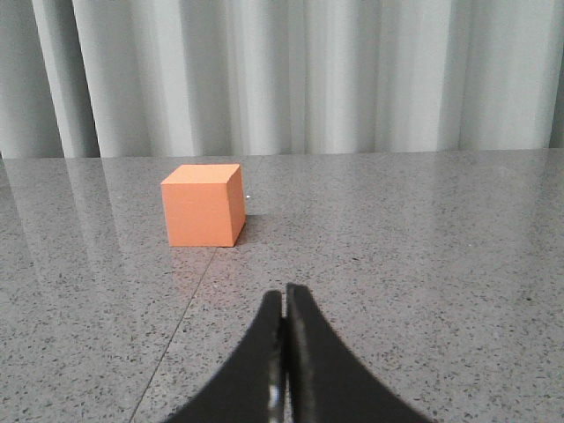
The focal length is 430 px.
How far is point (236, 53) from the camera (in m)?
0.670
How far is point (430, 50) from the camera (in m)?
0.633
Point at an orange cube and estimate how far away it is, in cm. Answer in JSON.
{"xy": [203, 194], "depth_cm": 38.4}
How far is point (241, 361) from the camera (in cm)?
7.9
